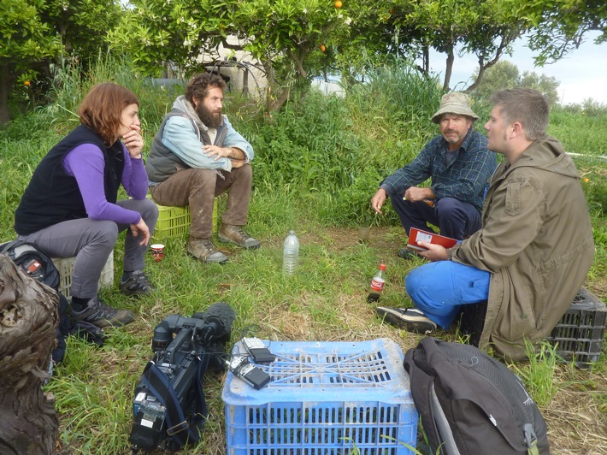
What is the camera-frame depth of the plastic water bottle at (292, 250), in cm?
398.2
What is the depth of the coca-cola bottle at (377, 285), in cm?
354.5
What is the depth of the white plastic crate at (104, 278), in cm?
305.3
